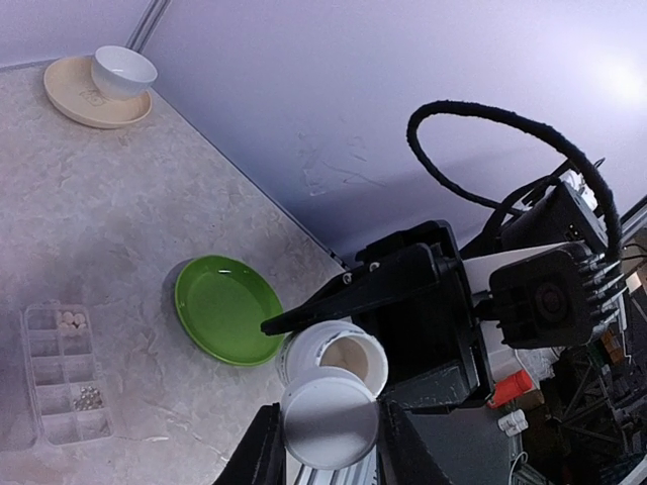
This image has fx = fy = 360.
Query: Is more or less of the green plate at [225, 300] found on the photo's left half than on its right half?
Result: More.
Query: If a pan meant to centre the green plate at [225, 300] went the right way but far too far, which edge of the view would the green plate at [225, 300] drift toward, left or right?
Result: Right.
